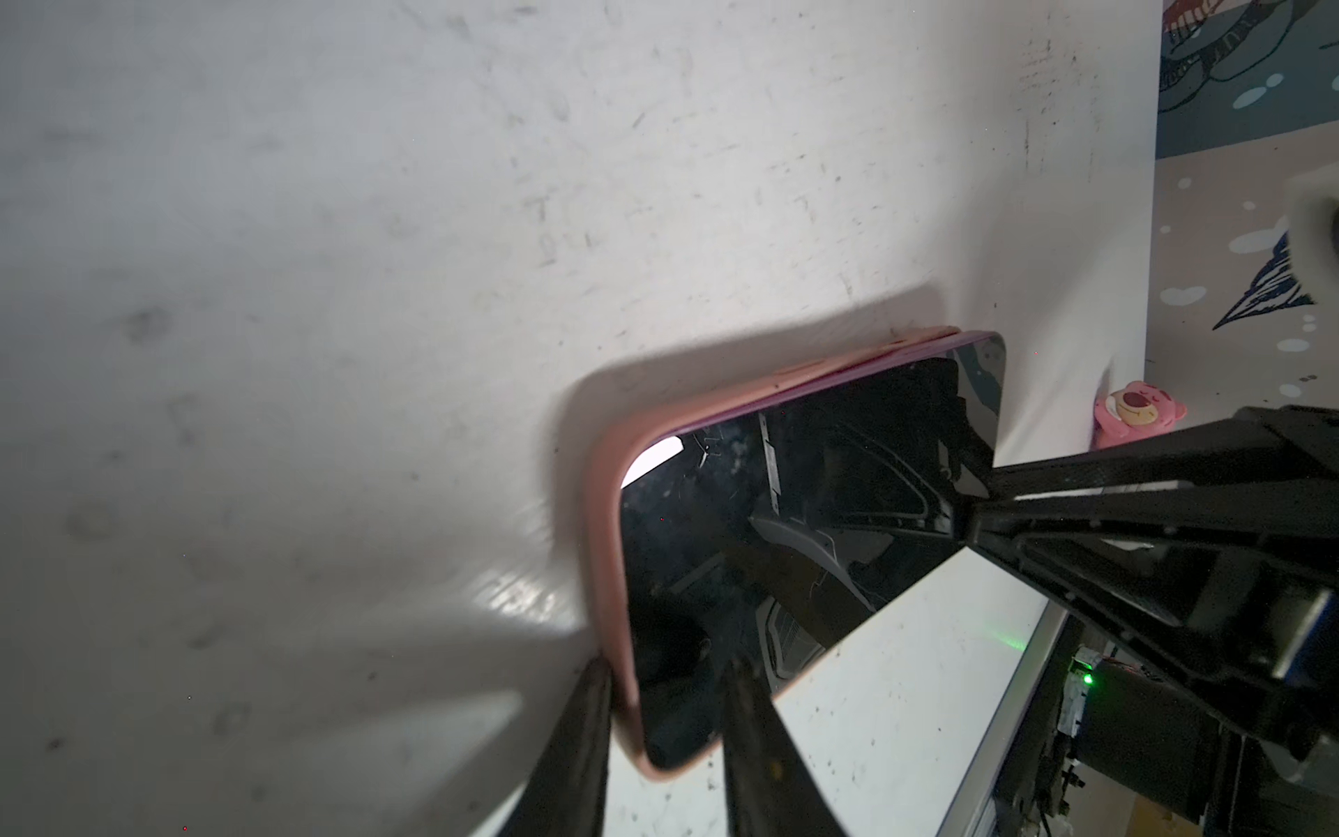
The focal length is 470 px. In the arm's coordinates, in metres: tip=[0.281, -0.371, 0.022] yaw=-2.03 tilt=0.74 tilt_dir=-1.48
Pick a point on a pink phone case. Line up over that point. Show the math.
Pink phone case: pixel (605, 552)
Going straight down, the gripper lands at: (662, 680)
Offset right in the picture ≈ -0.011 m
Offset up in the picture ≈ 0.027 m
Picture right, in the arm's axes = (cos(yaw), sin(yaw)) = (cos(-2.03), sin(-2.03)) = (-0.443, -0.896)
Picture up, in the arm's axes = (-sin(yaw), cos(yaw)) = (0.896, -0.443)
Move = offset right × picture right + offset up × picture up = -0.011 × (-0.443, -0.896) + 0.027 × (0.896, -0.443) = (0.029, -0.002) m
New position = tip + move = (0.281, -0.371) + (0.029, -0.002) = (0.310, -0.373) m
Length of the move = √(0.029² + (-0.002)²) = 0.029 m
Lined up before moving (within 0.02 m)? 0.029 ≥ 0.02, so no
